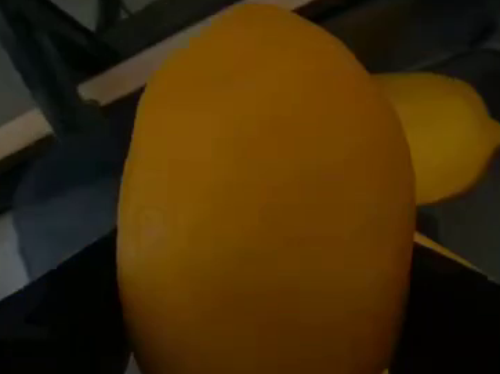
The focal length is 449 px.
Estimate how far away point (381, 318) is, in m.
0.08
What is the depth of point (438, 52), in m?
0.20
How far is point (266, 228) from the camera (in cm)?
7.1
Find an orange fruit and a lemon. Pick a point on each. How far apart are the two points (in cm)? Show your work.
Orange fruit: at (268, 197), depth ~ 7.2 cm
Lemon: at (448, 136), depth ~ 14.3 cm
Difference across the image ~ 6.8 cm
Depth difference = 14.3 - 7.2 = 7.1 cm
Total distance = sqrt(difference across the image**2 + depth difference**2) = sqrt(6.8**2 + 7.1**2) = 9.8 cm
